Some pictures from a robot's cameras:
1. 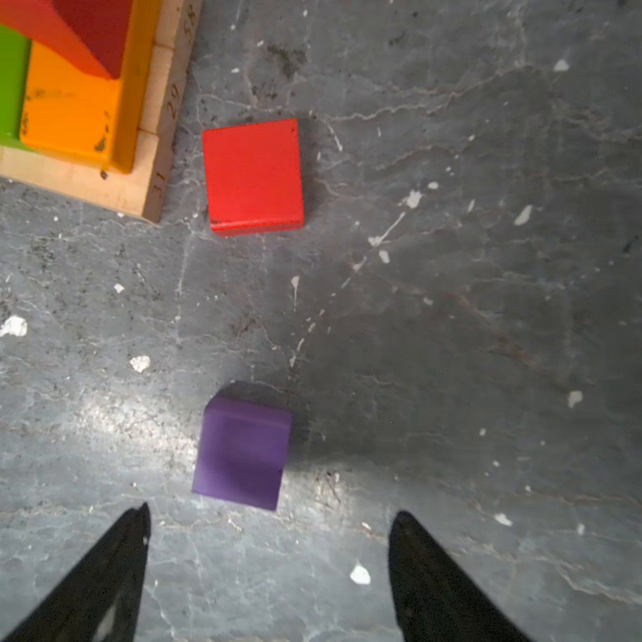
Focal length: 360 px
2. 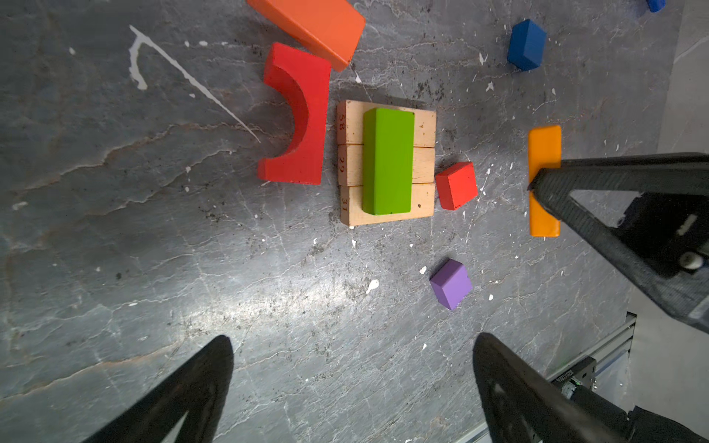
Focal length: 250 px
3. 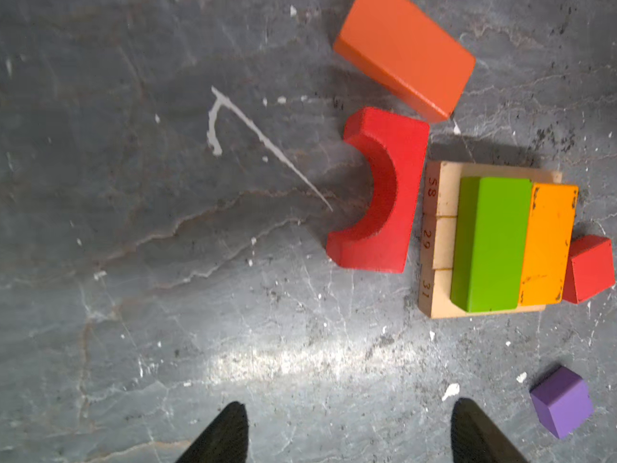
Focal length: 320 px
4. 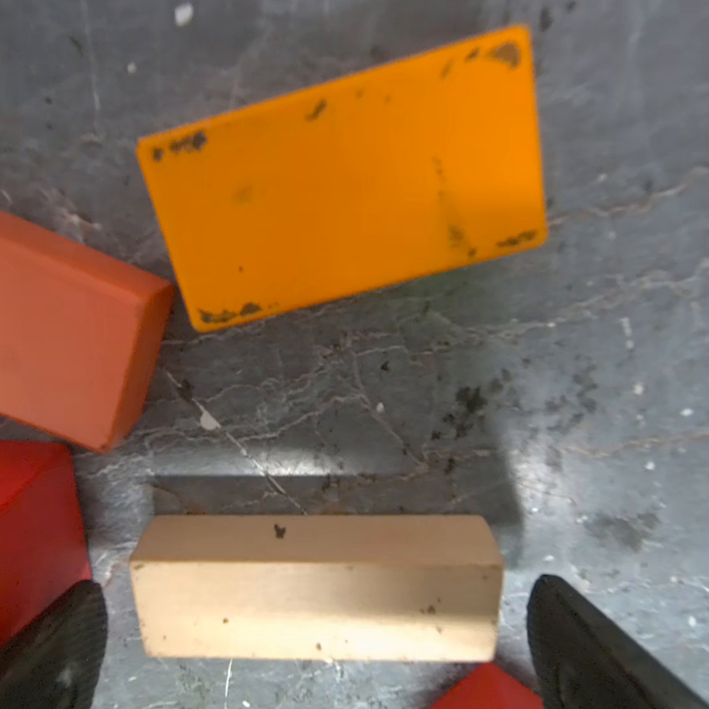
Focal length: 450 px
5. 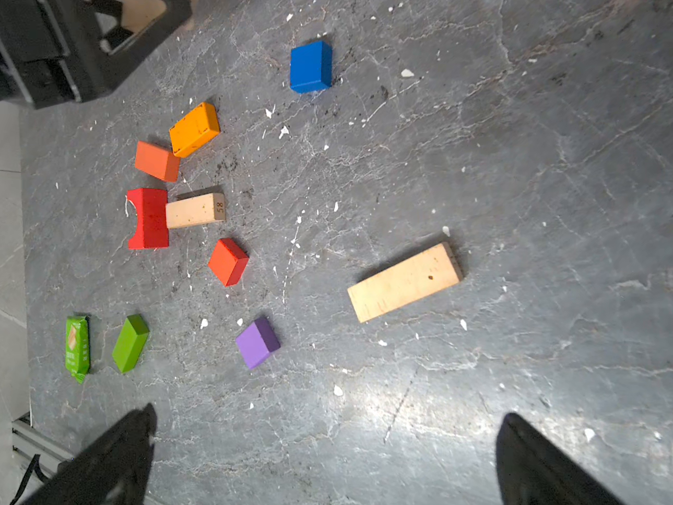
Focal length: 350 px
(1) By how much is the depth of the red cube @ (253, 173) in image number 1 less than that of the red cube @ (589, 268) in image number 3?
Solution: 3.0 in
